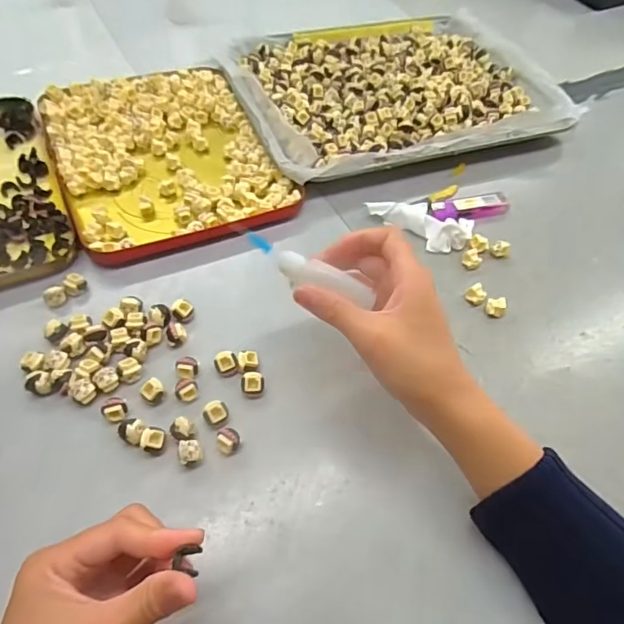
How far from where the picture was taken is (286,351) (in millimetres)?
374

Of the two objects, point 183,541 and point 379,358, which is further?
point 379,358

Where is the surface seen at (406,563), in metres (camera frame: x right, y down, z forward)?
(0.057, 0.152, 0.293)

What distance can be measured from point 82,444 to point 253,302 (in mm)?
165

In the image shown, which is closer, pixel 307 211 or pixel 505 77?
pixel 307 211

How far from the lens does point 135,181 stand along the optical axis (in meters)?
0.463

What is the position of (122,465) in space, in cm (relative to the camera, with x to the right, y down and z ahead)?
(-12.1, 9.8, 30.6)

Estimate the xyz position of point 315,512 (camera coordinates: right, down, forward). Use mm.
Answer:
(2, 127, 306)

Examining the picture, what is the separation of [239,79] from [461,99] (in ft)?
0.798

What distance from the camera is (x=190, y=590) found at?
0.201 meters

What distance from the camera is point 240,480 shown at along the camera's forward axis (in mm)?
309

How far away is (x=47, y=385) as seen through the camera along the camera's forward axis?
32.4cm

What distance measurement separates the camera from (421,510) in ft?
1.016

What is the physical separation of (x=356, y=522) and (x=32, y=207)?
14.56 inches

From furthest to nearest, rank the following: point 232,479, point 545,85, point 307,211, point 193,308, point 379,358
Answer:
point 545,85
point 307,211
point 193,308
point 232,479
point 379,358

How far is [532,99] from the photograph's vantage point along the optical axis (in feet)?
1.946

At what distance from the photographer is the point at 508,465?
274 millimetres

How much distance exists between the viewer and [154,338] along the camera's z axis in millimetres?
359

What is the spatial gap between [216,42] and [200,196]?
356 mm

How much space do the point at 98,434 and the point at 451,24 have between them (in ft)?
2.190

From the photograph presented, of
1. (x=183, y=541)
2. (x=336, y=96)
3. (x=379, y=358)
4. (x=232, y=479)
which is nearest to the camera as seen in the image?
(x=183, y=541)

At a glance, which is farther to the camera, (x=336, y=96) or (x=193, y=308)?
(x=336, y=96)

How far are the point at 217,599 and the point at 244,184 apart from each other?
1.115ft
